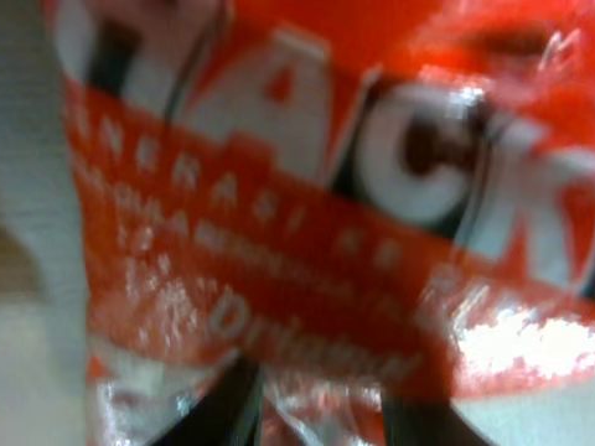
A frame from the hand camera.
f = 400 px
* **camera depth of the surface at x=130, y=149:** 77 mm
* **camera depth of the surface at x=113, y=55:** 69 mm
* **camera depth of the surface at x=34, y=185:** 84 mm
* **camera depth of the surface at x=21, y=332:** 114 mm
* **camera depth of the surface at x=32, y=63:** 69 mm
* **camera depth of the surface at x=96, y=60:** 69 mm
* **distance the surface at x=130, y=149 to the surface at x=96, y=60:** 16 mm
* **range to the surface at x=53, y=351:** 120 mm
